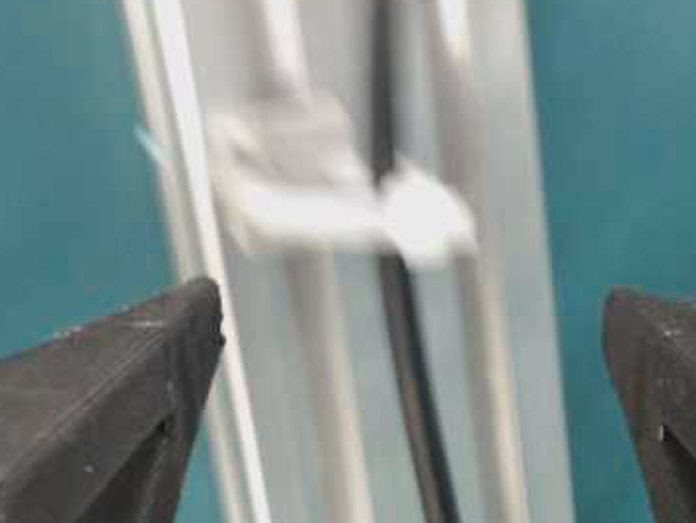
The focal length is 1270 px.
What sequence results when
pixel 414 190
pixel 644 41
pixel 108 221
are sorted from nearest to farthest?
pixel 414 190, pixel 108 221, pixel 644 41

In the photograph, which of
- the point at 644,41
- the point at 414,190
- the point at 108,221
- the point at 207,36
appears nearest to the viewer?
the point at 414,190

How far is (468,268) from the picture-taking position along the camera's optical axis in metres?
0.224

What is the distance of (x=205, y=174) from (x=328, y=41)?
2.9cm

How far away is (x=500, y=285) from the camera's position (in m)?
0.225

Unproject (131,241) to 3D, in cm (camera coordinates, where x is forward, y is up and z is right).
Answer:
(22.5, 0.4, -3.8)

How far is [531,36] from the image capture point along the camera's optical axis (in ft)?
0.806

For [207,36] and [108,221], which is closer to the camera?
[207,36]

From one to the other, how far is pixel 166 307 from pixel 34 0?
9.2 cm

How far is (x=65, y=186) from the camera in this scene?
219mm

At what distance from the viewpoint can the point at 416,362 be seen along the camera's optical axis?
0.217 m

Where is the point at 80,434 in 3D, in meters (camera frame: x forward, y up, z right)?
(0.101, -0.014, -0.021)

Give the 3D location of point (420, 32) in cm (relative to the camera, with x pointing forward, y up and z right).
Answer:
(20.8, 3.8, 1.2)

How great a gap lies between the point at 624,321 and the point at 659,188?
0.128 m

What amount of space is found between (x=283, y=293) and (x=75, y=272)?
0.126 feet

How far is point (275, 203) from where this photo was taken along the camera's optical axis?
0.191m

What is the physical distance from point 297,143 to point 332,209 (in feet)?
0.075

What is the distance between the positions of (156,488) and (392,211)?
5.2 centimetres

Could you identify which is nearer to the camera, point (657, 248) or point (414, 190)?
point (414, 190)

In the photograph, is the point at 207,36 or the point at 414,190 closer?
the point at 414,190

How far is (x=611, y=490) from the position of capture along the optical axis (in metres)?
0.278

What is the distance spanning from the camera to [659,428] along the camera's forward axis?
0.134 meters

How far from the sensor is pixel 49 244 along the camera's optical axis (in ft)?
0.722
